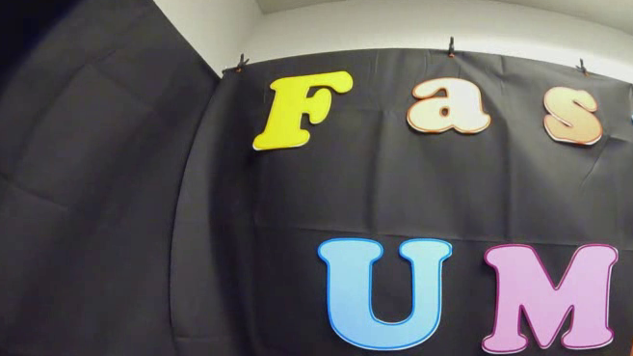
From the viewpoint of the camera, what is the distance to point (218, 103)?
1.130 metres

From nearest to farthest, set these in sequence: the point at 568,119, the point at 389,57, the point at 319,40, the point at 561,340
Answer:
the point at 561,340 → the point at 568,119 → the point at 389,57 → the point at 319,40

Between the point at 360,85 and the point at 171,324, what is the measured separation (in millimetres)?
1000

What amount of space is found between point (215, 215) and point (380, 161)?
1.745ft

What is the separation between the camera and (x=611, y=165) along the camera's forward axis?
2.019 ft

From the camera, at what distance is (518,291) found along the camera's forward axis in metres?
0.577

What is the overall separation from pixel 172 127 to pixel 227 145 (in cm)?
24.0

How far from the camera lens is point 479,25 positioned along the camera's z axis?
1079 millimetres

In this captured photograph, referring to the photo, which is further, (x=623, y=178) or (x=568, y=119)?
(x=568, y=119)

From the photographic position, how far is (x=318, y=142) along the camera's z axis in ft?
3.024

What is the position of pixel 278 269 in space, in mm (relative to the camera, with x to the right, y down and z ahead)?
(-112, 272, 809)

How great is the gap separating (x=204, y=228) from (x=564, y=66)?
4.517ft

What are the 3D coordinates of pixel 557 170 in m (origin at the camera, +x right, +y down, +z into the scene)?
(0.647, -0.063, 0.666)

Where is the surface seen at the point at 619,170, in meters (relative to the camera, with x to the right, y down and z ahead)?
(0.878, -0.098, 0.598)

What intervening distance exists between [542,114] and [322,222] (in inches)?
29.97

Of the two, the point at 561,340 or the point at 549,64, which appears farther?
the point at 549,64

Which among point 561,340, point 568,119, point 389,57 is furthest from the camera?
point 389,57

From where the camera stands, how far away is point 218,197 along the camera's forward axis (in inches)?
37.97

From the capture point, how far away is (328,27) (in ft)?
4.319

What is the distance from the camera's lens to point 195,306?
31.50 inches

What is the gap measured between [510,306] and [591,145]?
625 millimetres

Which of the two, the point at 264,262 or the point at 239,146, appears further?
the point at 239,146

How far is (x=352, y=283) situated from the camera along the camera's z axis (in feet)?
2.381
